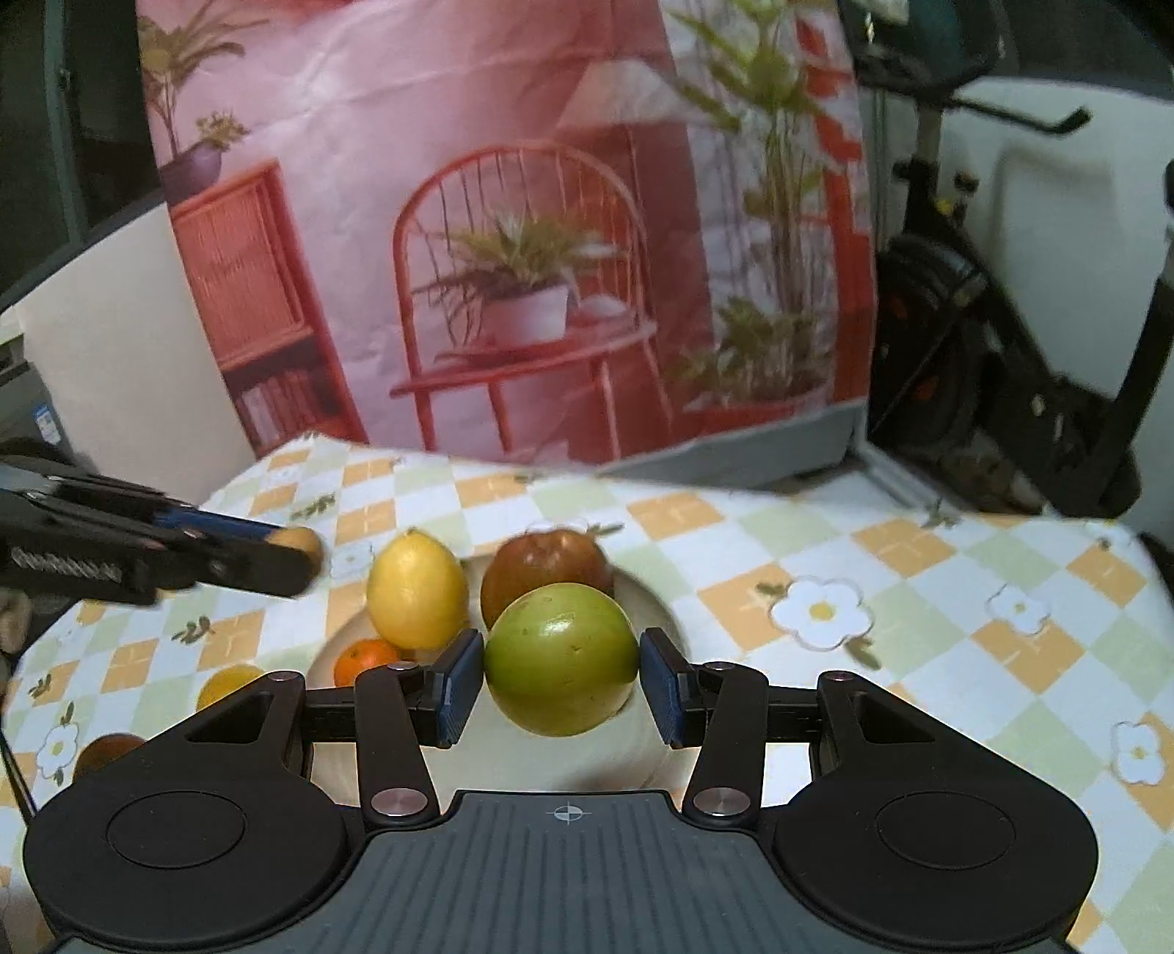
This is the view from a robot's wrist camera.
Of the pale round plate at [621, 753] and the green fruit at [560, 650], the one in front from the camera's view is the green fruit.
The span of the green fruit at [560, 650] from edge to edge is 4.0 cm.
